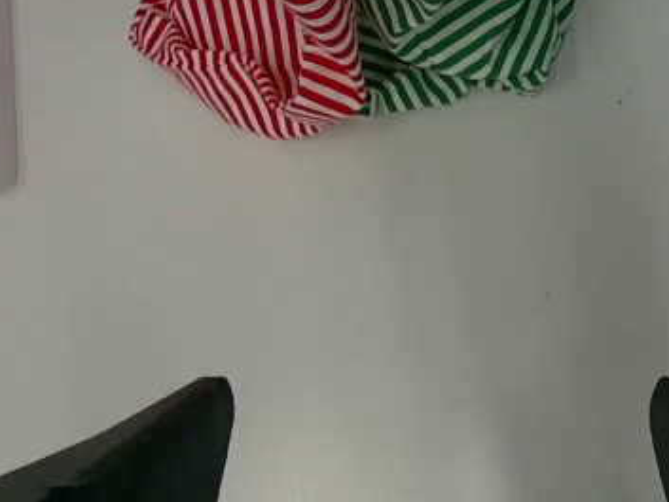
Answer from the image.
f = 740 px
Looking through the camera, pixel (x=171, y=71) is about 491 mm away.
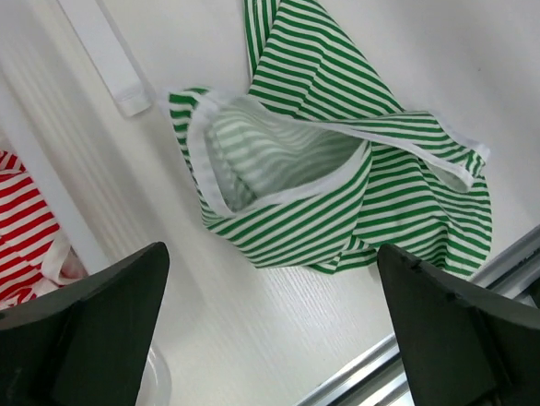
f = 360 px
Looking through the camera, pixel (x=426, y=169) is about 316 mm away.
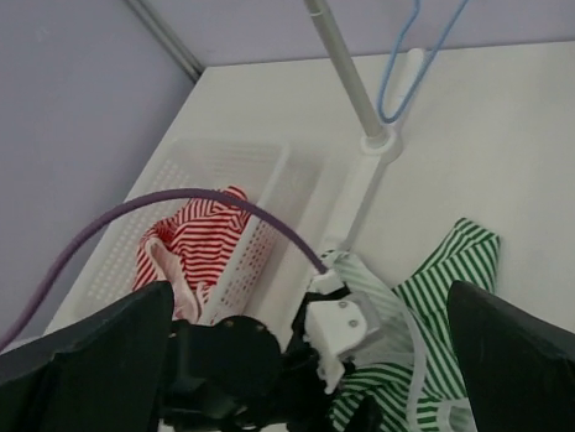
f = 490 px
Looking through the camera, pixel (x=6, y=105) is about 827 mm away.
